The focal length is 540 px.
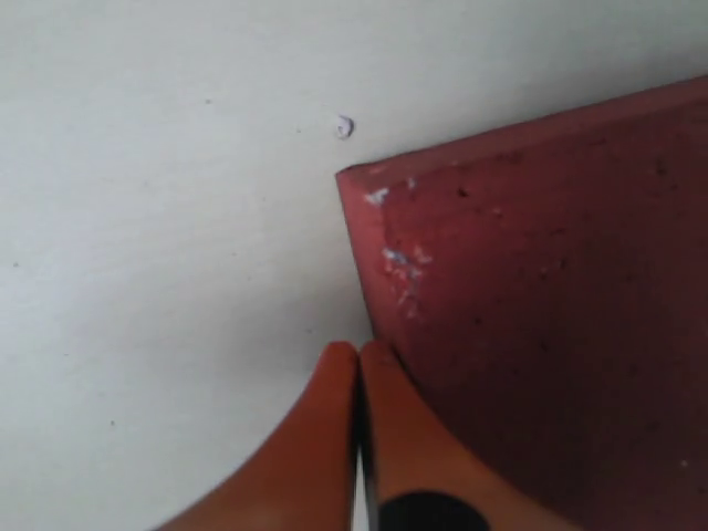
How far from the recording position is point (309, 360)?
0.150m

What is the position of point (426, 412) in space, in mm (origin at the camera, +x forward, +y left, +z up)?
(87, -12, -27)

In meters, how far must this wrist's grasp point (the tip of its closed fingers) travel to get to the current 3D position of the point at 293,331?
0.034

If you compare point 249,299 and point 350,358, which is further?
point 249,299

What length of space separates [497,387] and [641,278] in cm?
3.6

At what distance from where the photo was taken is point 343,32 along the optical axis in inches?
5.43

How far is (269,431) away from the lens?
15.1 cm

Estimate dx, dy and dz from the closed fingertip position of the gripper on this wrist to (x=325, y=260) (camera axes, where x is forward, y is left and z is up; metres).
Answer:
(0.027, 0.009, 0.027)

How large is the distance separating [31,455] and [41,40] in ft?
0.335

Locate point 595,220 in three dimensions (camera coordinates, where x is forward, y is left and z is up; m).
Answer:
(0.105, -0.046, 0.004)

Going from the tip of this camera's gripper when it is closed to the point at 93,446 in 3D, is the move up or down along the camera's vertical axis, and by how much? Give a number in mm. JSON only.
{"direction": "down", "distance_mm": 21}

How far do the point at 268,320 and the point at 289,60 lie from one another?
67mm

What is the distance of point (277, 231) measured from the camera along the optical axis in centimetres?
14.3

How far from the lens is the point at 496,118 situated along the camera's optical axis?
0.148 metres

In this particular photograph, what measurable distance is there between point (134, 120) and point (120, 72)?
0.011 meters

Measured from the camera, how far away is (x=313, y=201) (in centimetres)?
14.3

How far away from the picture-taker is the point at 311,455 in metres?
0.075

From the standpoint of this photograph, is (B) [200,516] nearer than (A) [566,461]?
Yes

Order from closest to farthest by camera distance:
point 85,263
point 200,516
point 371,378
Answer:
point 200,516 → point 371,378 → point 85,263

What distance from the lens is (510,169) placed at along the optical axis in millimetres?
100

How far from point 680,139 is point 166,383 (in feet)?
0.429

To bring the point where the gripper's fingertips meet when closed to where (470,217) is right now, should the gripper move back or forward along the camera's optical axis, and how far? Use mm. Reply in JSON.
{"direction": "back", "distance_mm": 19}

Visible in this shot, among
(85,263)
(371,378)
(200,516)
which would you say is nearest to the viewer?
(200,516)

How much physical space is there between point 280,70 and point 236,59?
0.011 metres

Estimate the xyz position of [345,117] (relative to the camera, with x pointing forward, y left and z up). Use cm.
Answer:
(14.0, 0.2, 3.2)

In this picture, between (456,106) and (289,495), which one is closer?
(289,495)

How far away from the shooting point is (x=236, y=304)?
0.144 m
